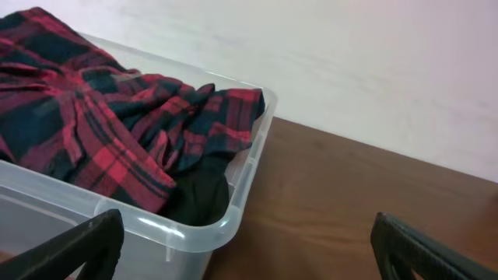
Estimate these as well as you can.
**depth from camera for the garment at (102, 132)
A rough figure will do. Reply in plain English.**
Seen from the camera, the garment at (102, 132) lies at a depth of 20 cm.

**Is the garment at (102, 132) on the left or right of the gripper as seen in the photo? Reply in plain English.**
Measured against the claw, the garment at (102, 132) lies left.

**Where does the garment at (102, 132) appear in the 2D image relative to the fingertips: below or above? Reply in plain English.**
In the 2D image, the garment at (102, 132) is above the fingertips.

